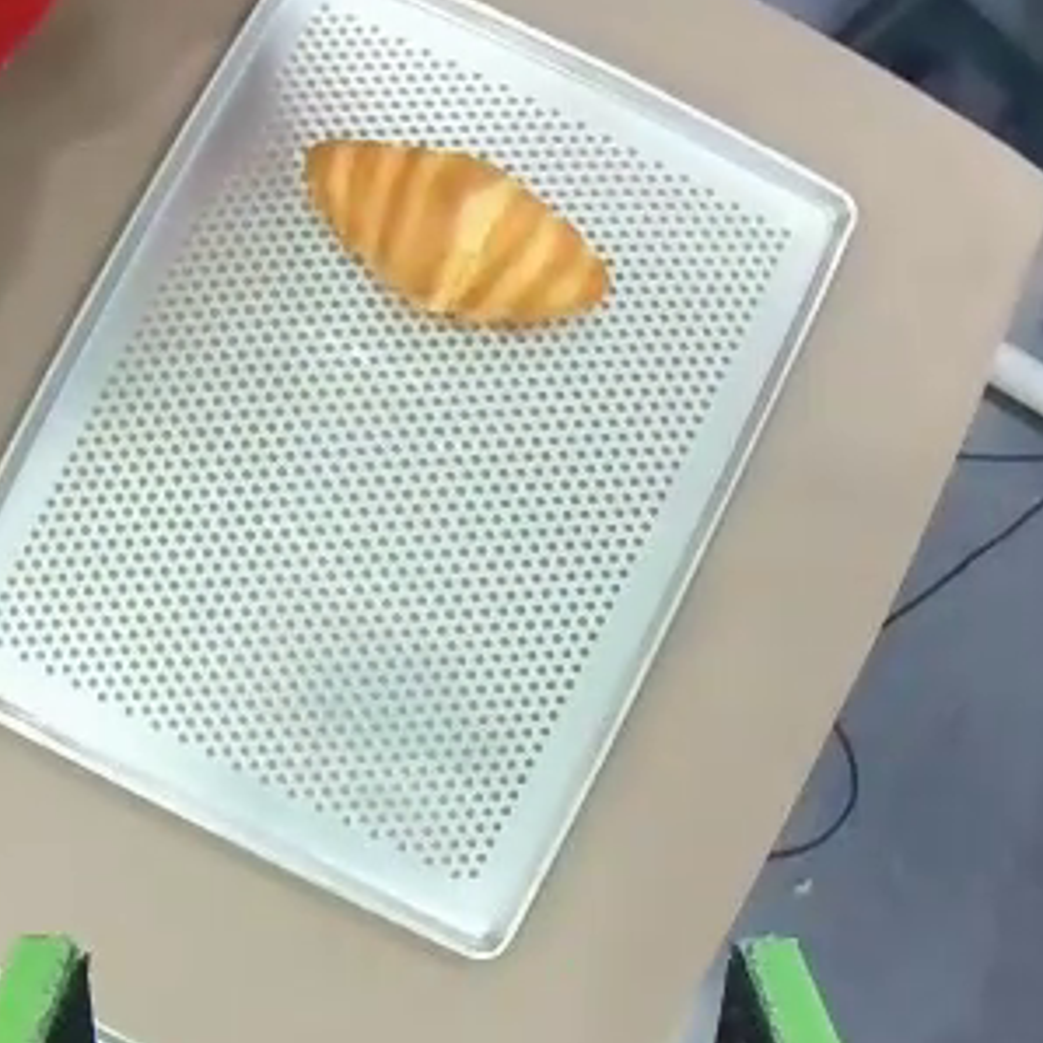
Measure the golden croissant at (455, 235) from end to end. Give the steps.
Real size ≈ 14.2 cm
Edges: (314, 151), (581, 311)
Size in pixels = sqrt((581 - 314)^2 + (311 - 151)^2) = 311 px
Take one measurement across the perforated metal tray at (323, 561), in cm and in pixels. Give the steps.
Real size ≈ 30.8 cm
Edges: (93, 292), (681, 586)
Size in pixels = sqrt((681 - 93)^2 + (586 - 292)^2) = 657 px
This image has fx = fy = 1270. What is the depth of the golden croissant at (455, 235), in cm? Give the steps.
Distance = focal length * real size / size in pixels = 1270 * 14.2 / 311 = 58.0 cm
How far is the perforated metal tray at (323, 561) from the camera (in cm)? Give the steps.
Distance = focal length * real size / size in pixels = 1270 * 30.8 / 657 = 59.5 cm
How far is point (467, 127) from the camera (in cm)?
58.0
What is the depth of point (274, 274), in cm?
57.6
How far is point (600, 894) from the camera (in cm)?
57.9
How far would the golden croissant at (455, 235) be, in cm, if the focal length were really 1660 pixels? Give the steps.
Distance = focal length * real size / size in pixels = 1660 * 14.2 / 311 = 75.8 cm
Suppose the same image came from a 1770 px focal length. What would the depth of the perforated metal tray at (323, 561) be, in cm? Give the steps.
Distance = focal length * real size / size in pixels = 1770 * 30.8 / 657 = 83.0 cm
